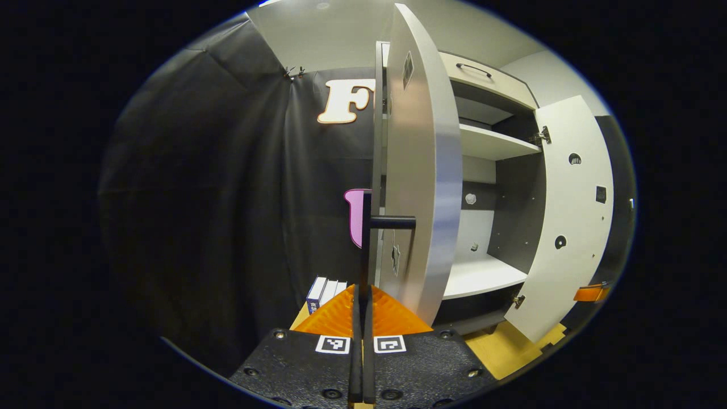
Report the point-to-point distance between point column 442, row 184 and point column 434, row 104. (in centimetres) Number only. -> 4.4
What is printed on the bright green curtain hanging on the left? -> The hanging material is black, not green
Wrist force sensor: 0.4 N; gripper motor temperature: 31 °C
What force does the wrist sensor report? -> 0.4 N
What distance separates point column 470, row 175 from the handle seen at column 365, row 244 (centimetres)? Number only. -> 19.0
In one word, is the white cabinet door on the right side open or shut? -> Open
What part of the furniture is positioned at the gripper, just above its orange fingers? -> A dark door handle
